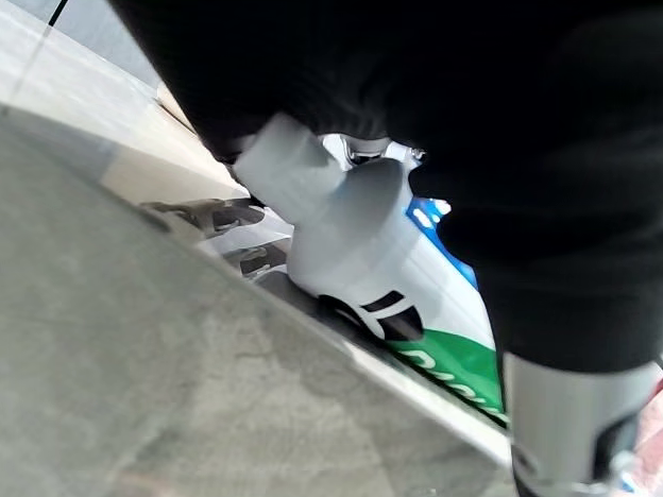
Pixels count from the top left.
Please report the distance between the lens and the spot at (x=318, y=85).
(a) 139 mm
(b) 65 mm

b

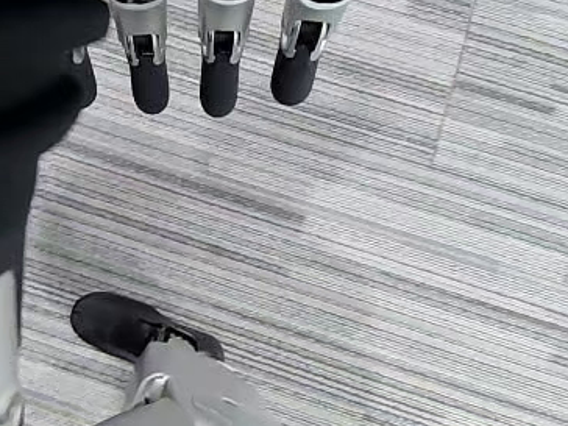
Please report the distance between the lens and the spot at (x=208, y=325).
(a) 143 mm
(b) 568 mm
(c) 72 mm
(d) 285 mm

b

